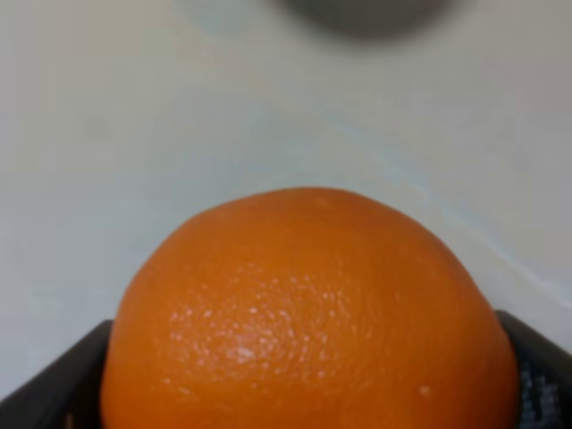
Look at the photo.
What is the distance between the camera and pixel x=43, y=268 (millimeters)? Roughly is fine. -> 282mm
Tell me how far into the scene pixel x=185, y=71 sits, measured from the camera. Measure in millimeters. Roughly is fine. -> 262mm
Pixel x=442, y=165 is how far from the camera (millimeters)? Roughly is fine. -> 257mm
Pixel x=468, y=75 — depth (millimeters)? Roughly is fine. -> 250mm
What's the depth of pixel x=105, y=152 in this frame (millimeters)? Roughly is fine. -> 271mm
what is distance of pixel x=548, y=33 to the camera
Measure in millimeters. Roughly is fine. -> 245mm
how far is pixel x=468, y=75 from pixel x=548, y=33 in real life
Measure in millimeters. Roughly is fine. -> 38mm
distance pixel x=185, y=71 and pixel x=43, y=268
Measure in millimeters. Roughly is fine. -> 125mm
